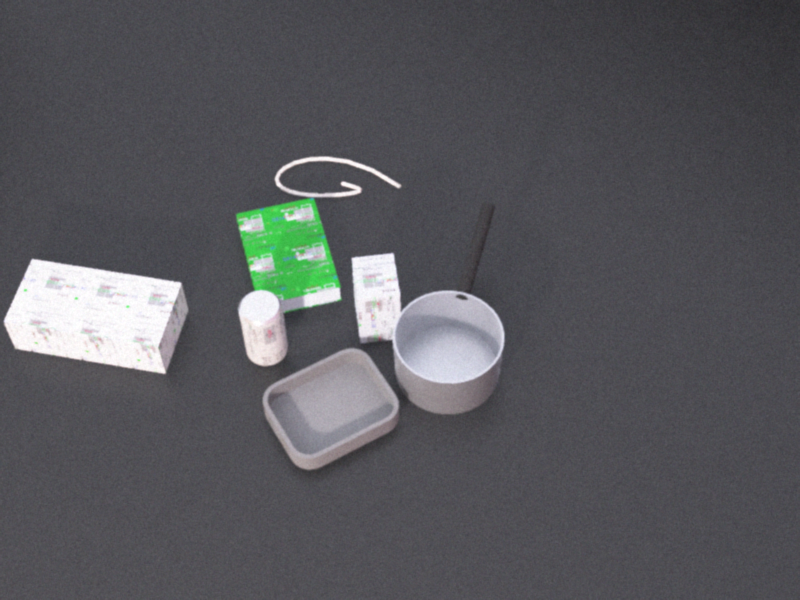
The z-distance from the camera to the box at (376, 296) is 2.00 m.
The distance of the tray at (331, 408) from the surface at (542, 594) is about 0.43 m.
In this image, the depth of the book at (289, 254) is roughly 2.16 m.
The camera sees the surface at (35, 536) at a depth of 1.91 m.
From the viewpoint of this photo, the can at (263, 327) is 1.99 m away.
